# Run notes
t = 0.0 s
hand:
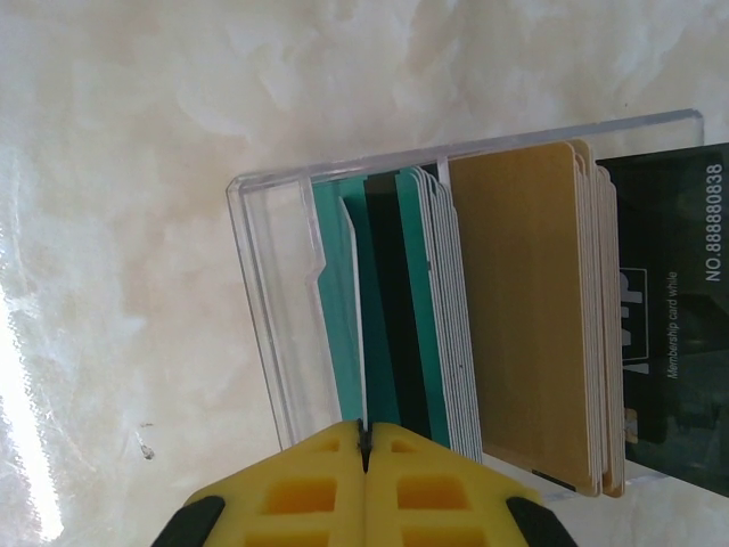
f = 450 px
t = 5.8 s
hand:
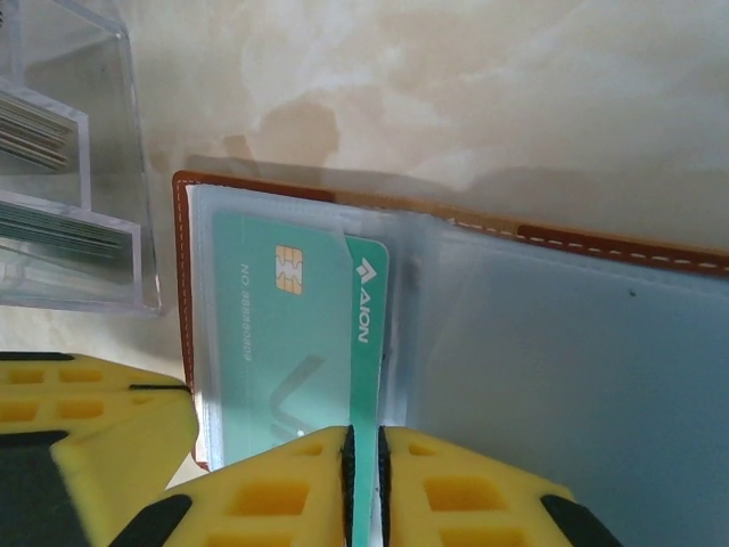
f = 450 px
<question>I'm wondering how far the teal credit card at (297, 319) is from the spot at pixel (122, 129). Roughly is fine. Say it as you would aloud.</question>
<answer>Ninety-seven millimetres</answer>
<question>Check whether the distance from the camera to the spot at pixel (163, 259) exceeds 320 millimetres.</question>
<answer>No</answer>
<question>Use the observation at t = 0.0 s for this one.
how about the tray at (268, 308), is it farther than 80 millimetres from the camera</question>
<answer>Yes</answer>
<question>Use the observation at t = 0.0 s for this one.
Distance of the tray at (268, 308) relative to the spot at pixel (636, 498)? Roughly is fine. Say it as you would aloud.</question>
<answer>Two hundred two millimetres</answer>
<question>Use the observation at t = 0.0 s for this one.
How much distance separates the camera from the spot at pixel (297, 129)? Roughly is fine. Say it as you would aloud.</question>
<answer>One hundred forty-five millimetres</answer>
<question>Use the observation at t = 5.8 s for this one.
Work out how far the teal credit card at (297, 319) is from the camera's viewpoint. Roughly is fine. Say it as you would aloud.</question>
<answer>One hundred seven millimetres</answer>
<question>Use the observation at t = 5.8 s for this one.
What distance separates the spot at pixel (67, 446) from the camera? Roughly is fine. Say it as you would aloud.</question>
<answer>Ninety-one millimetres</answer>
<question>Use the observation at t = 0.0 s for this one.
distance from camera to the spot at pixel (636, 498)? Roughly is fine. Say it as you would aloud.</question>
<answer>Two hundred sixteen millimetres</answer>
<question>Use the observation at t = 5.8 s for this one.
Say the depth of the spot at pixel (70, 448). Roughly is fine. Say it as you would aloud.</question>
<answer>Ninety-one millimetres</answer>
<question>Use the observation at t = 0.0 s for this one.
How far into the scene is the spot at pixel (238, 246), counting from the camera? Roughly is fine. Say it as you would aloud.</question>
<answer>One hundred forty-five millimetres</answer>
